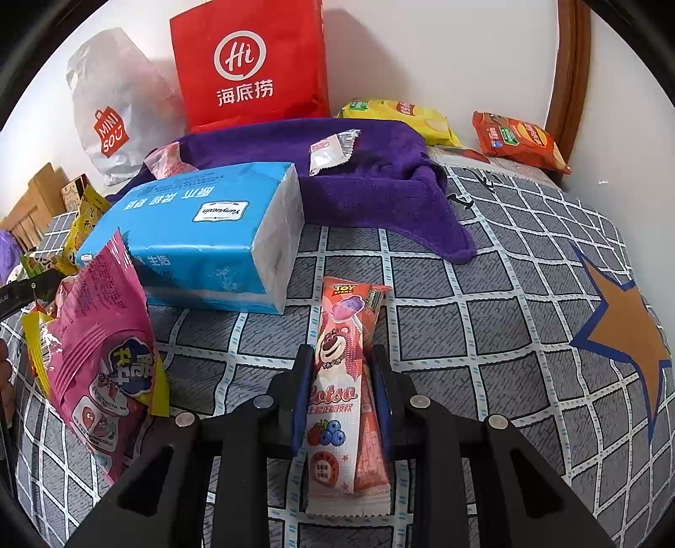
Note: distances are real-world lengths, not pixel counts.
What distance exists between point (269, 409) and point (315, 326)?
6.9 cm

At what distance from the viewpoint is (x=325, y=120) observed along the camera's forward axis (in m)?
0.30

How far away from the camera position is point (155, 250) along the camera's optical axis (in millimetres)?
104

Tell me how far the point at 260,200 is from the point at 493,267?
15.3 centimetres

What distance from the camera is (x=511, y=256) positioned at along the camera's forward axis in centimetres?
16.6

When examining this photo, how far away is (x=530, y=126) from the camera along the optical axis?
1.068 ft

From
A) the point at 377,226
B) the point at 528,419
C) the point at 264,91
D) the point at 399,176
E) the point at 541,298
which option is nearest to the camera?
the point at 528,419

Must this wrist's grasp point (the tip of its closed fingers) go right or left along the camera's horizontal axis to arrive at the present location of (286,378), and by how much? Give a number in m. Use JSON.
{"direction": "left", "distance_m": 0.021}

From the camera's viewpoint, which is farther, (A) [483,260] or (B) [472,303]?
(A) [483,260]

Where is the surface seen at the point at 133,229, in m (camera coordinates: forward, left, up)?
(0.112, 0.122, 0.034)

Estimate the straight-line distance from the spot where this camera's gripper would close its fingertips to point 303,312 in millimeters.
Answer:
36

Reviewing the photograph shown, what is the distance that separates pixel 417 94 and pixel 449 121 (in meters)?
0.08

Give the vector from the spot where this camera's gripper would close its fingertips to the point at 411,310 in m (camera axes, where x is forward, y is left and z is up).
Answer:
(0.015, -0.038, 0.023)

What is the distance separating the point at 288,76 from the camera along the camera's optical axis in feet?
0.88

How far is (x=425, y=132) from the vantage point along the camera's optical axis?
31.3cm

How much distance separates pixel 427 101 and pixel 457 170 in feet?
0.81

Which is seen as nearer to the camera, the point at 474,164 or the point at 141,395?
the point at 141,395

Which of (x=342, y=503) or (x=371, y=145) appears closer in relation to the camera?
(x=342, y=503)

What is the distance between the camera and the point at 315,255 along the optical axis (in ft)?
0.57

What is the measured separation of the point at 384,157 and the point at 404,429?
0.27m

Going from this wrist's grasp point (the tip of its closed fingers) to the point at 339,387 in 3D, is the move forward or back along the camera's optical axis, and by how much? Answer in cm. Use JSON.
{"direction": "back", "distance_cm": 3.5}

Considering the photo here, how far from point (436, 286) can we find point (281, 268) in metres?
0.09

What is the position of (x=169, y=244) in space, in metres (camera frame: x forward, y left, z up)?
(0.104, 0.083, 0.020)

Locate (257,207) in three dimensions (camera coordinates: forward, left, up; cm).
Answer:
(11.5, 4.1, 3.8)

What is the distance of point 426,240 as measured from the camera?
0.573 ft

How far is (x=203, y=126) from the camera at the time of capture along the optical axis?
0.33 m

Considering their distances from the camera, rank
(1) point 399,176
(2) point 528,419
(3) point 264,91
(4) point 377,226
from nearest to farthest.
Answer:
(2) point 528,419 → (4) point 377,226 → (1) point 399,176 → (3) point 264,91
